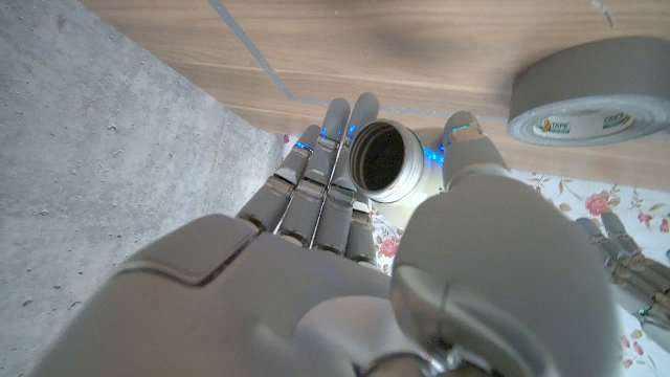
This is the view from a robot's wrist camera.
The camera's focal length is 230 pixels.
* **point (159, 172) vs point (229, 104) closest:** Point (159, 172).
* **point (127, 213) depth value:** 0.42 meters.
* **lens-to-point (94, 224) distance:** 0.37 meters.
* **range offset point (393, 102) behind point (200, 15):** 0.11 meters.
